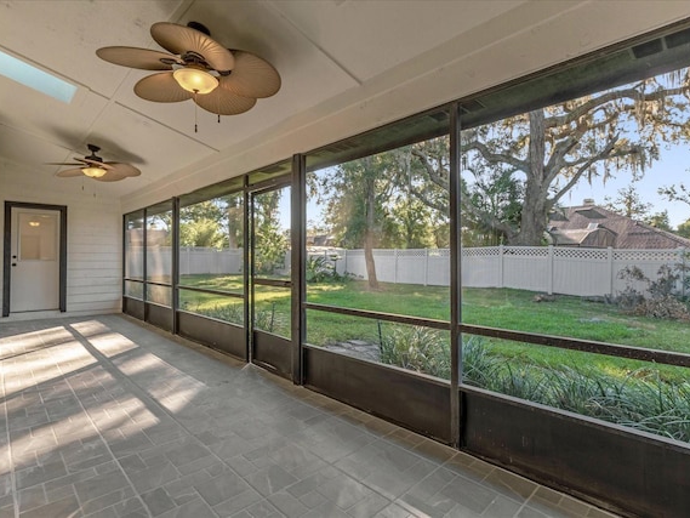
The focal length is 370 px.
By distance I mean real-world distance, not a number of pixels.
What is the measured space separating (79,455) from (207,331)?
9.22 ft

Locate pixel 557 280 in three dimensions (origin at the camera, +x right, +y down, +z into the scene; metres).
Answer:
(1.29, 0.13, 2.29)

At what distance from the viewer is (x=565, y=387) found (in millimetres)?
2287

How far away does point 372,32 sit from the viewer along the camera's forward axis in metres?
2.33

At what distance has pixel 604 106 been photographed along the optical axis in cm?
208

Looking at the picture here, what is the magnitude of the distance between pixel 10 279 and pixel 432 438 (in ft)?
26.4

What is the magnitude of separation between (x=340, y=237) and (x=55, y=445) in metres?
2.65

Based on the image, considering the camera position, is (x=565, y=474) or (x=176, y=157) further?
(x=176, y=157)

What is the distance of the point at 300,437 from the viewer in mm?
2581

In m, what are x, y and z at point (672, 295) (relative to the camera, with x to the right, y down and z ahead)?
(1.63, 0.18, 1.90)

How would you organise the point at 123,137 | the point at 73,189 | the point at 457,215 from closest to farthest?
1. the point at 457,215
2. the point at 123,137
3. the point at 73,189

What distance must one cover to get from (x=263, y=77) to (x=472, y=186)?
157 centimetres

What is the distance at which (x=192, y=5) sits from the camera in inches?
96.8

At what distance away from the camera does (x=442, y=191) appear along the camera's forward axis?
8.95 ft

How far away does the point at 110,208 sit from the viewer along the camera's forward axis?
7.89 meters

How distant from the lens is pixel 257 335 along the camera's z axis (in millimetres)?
4323

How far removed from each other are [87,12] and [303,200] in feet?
7.19

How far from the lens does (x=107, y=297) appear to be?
25.6 feet

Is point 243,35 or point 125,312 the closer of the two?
point 243,35

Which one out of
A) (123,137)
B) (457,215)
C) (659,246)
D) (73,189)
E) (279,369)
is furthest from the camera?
(73,189)

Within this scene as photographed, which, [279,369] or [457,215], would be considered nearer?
[457,215]

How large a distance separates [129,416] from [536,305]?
3103 millimetres

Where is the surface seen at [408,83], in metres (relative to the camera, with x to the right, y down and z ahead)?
(0.45, -1.26, 2.66)
